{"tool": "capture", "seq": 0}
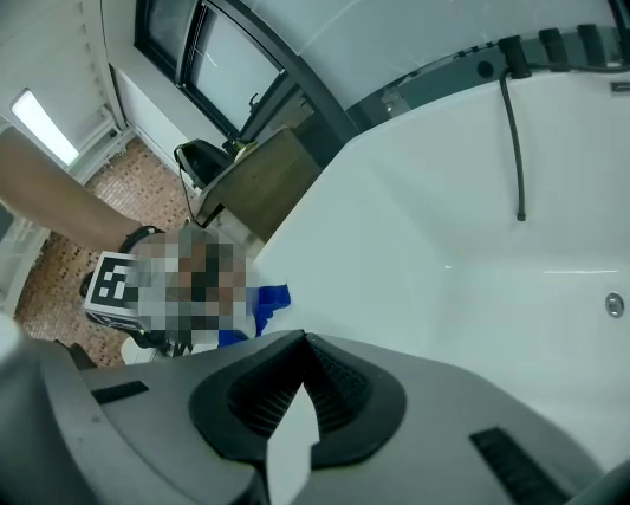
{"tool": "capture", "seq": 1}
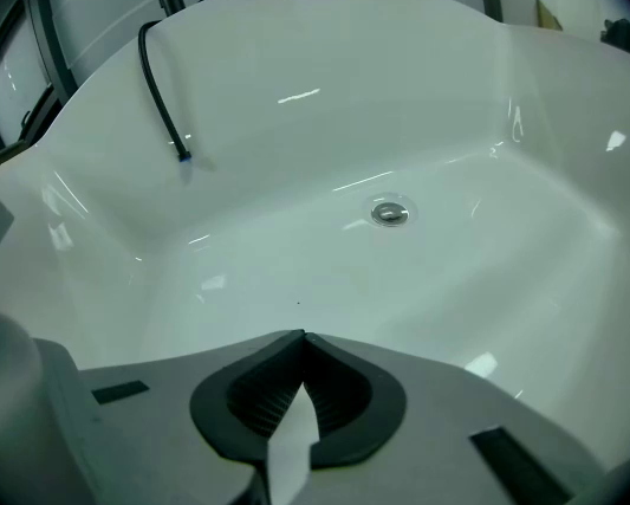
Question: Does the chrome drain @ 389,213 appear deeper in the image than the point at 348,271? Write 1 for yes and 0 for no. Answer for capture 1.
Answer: 1

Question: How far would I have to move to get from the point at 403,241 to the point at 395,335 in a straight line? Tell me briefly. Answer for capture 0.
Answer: I get 22.7 centimeters.

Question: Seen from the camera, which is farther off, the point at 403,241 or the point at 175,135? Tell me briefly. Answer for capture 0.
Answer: It would be the point at 175,135.

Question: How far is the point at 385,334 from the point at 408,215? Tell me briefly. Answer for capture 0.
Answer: About 29.9 centimeters.

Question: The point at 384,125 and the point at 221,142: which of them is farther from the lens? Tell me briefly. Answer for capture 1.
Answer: Farther: the point at 384,125

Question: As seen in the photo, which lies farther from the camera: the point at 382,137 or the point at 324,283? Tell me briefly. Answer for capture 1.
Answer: The point at 382,137 sits farther back.

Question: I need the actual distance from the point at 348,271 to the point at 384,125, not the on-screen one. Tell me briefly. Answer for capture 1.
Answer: I'd say 30.1 centimeters.

